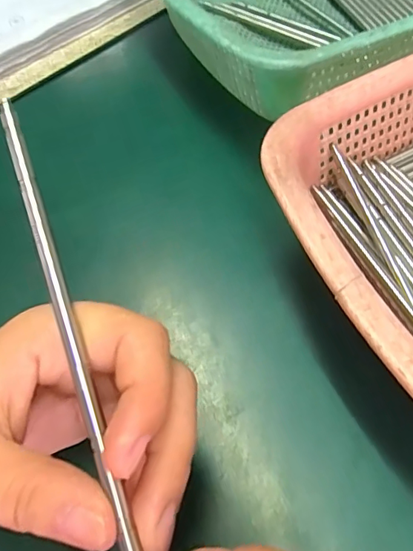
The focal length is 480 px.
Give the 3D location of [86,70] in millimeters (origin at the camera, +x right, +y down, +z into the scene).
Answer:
(-97, -168, 388)

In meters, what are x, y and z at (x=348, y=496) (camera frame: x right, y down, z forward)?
(0.063, 0.096, 0.218)

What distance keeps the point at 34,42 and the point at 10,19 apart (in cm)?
4.1

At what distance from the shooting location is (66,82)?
15.11 inches

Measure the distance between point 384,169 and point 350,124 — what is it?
3.8cm

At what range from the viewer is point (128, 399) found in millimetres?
148

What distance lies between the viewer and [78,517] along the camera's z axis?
5.70 inches

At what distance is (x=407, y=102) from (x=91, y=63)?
257 mm

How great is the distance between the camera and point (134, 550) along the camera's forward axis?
0.472ft

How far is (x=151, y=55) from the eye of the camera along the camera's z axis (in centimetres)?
38.9

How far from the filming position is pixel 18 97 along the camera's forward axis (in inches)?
14.73

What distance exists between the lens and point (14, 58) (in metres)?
0.374

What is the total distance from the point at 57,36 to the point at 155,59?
80 mm

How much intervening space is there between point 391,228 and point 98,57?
28.2 cm

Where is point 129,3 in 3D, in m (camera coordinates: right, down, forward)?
(-0.067, -0.237, 0.407)

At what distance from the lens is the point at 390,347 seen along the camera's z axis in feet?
0.557

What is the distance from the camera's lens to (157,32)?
0.400m
